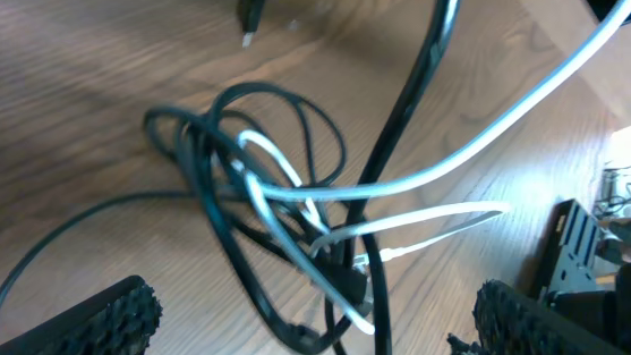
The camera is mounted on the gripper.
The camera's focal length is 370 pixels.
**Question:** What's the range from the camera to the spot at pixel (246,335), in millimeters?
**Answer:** approximately 289 mm

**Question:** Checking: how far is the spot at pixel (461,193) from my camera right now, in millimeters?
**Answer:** approximately 459 mm

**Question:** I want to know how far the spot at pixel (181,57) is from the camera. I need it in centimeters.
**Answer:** approximately 35 cm

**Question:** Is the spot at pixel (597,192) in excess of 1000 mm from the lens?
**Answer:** no

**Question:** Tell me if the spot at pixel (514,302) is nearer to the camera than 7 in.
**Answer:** yes

